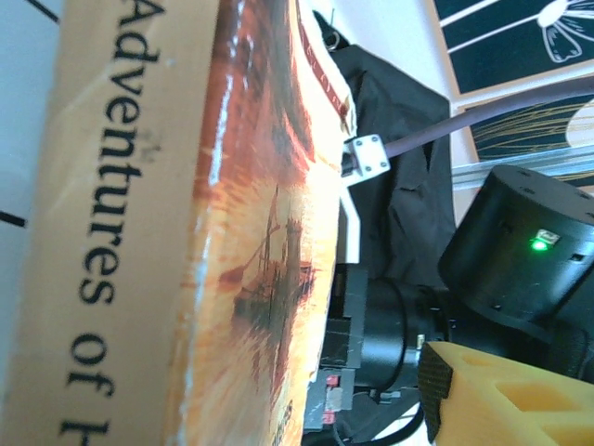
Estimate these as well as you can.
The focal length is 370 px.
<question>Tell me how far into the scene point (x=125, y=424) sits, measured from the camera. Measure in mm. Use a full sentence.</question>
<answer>Point (x=125, y=424) sits 46 millimeters from the camera.</answer>
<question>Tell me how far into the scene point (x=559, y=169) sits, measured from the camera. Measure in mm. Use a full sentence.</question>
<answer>Point (x=559, y=169) sits 782 millimeters from the camera.</answer>
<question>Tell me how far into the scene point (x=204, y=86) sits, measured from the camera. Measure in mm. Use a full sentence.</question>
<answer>Point (x=204, y=86) sits 48 millimeters from the camera.</answer>
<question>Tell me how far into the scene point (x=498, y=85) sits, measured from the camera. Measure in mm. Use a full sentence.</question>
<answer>Point (x=498, y=85) sits 621 millimeters from the camera.</answer>
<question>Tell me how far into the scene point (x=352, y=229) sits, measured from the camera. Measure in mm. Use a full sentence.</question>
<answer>Point (x=352, y=229) sits 179 millimeters from the camera.</answer>
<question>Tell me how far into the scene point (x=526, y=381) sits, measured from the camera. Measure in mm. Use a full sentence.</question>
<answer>Point (x=526, y=381) sits 68 millimeters from the camera.</answer>
